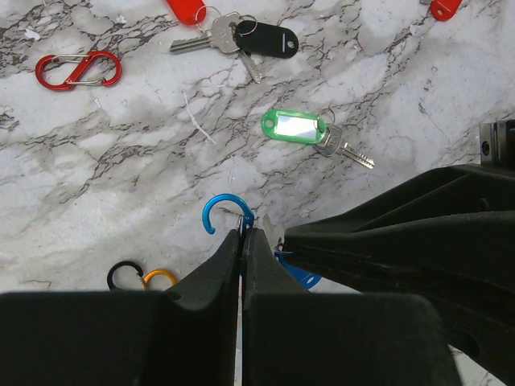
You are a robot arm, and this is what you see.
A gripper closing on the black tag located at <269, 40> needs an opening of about 2.2 centimeters.
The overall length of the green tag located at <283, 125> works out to 4.8 centimeters.
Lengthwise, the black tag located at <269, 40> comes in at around 4.8 centimeters.
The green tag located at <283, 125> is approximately 2.2 centimeters in width.
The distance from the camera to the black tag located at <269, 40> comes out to 22.7 centimeters.
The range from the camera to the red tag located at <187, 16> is 21.4 centimeters.
